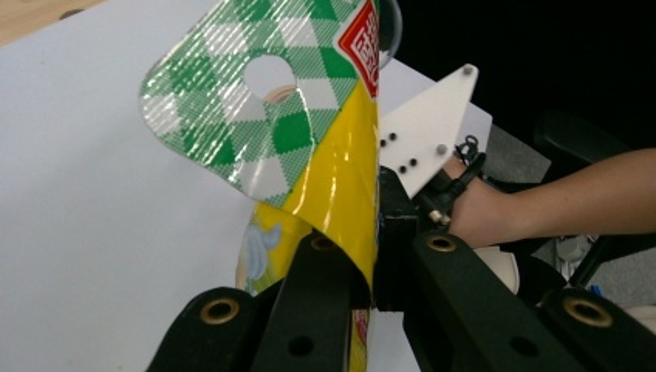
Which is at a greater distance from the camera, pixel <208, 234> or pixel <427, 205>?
pixel <208, 234>
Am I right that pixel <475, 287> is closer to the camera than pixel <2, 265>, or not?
yes
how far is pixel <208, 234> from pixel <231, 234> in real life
Straight line: 19 millimeters.
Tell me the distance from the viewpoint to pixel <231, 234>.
295 millimeters or so.
